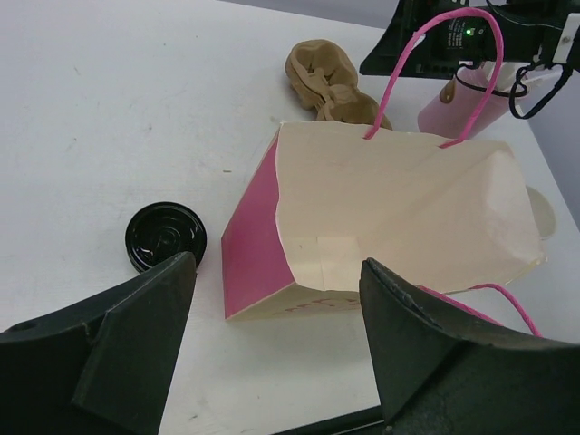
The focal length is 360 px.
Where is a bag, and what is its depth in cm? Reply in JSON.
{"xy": [337, 197], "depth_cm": 38.8}
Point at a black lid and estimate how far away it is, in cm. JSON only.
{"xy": [164, 230], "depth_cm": 42.1}
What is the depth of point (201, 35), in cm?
59.6
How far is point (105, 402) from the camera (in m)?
0.08
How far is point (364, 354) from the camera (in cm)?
48.2
